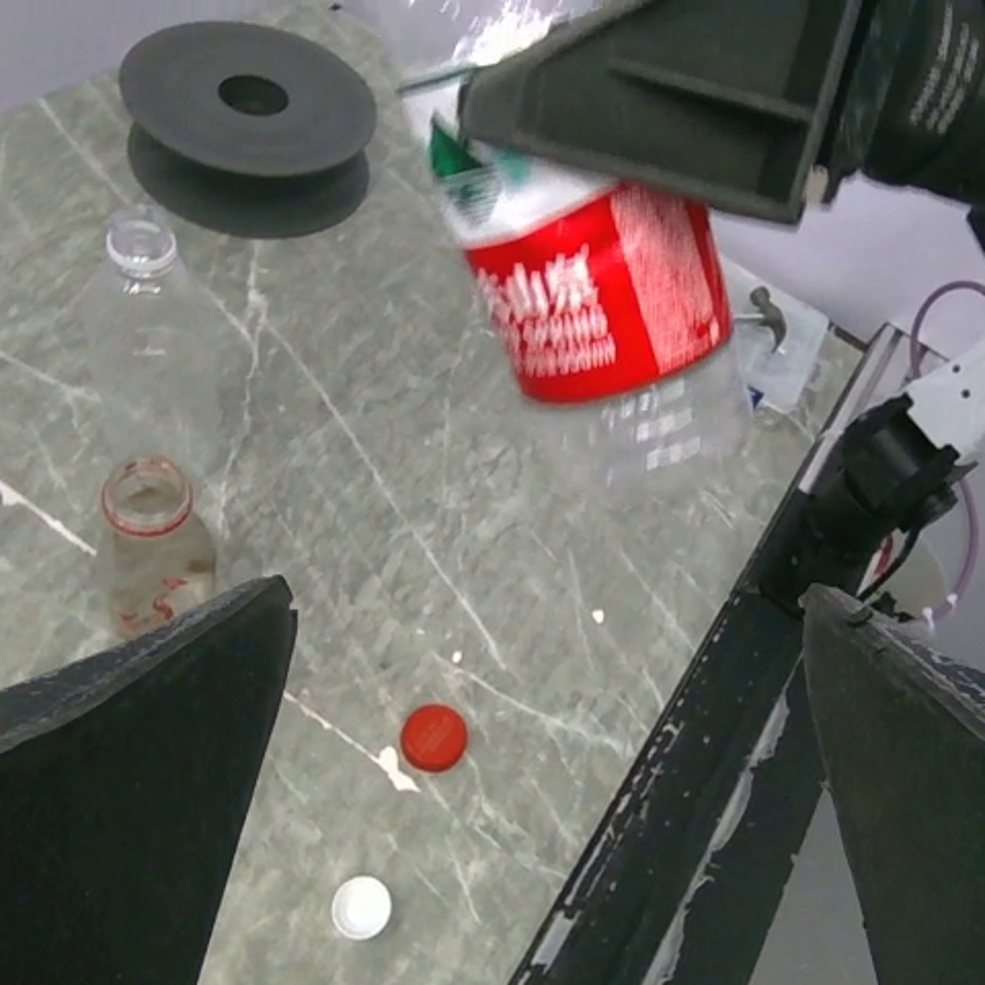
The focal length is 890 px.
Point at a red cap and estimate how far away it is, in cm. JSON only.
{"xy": [434, 733], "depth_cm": 53.8}
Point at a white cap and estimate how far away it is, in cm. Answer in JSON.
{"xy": [362, 897], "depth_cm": 47.5}
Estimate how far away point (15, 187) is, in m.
0.680
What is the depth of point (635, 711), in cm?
59.6
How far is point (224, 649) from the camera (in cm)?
12.1
